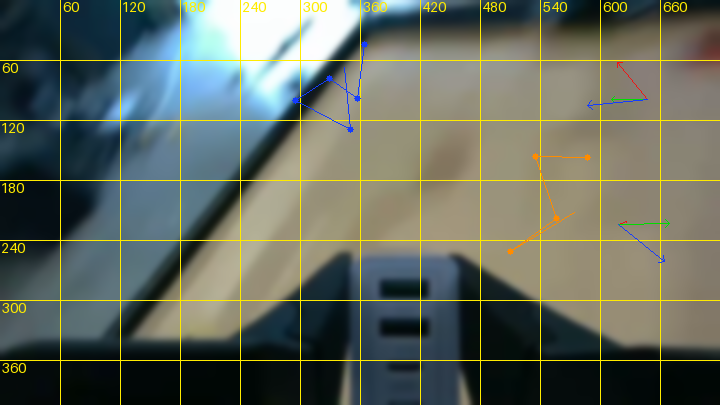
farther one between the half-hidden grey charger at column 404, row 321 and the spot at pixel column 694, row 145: spot at pixel column 694, row 145
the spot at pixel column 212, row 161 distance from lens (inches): 89
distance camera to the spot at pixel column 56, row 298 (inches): 76
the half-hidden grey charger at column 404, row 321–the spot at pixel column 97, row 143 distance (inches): 135
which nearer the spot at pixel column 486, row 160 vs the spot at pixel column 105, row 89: spot at pixel column 486, row 160
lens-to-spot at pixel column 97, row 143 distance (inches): 110
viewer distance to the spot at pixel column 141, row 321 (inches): 17
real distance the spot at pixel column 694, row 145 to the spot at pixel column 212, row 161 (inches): 91
